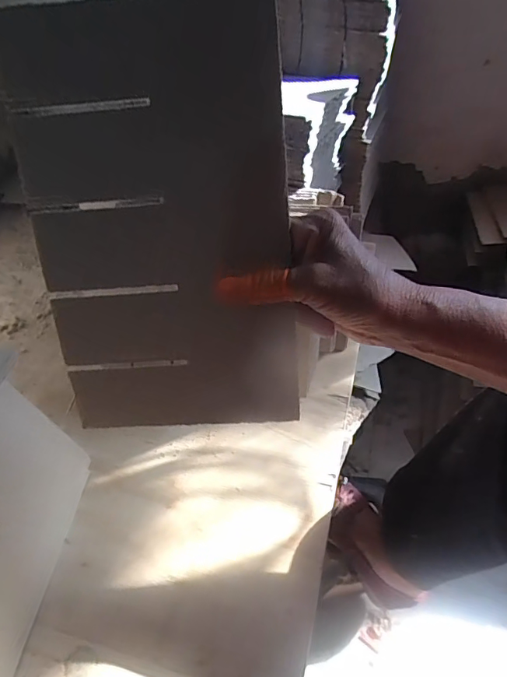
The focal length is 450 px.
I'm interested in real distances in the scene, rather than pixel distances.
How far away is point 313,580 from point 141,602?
0.152 metres

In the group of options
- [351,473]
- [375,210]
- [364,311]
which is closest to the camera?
[364,311]

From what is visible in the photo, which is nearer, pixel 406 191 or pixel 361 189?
pixel 361 189

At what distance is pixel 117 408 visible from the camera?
1.135ft

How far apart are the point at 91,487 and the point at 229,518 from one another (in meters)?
0.152

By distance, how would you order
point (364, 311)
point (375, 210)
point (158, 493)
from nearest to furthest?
1. point (364, 311)
2. point (158, 493)
3. point (375, 210)

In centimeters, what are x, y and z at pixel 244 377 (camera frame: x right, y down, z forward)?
(-0.6, 2.8, 33.3)

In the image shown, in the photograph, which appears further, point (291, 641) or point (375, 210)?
point (375, 210)

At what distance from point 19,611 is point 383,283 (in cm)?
41.2

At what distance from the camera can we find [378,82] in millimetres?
570

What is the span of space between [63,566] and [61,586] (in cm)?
1.8

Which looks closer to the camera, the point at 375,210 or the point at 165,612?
the point at 165,612

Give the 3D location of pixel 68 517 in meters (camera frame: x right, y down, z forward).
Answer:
(-0.185, 0.178, 0.454)

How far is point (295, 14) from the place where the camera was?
1.795ft

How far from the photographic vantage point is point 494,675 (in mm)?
606

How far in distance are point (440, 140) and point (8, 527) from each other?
0.855 metres

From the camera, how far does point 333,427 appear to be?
0.502 m

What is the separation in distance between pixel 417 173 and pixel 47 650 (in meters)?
0.882

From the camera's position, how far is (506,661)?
61.3 centimetres

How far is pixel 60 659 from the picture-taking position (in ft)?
1.241

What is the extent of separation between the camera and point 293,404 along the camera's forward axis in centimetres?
34.0

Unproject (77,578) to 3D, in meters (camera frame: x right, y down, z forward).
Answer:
(-0.162, 0.220, 0.420)

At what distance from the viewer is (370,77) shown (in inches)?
22.22
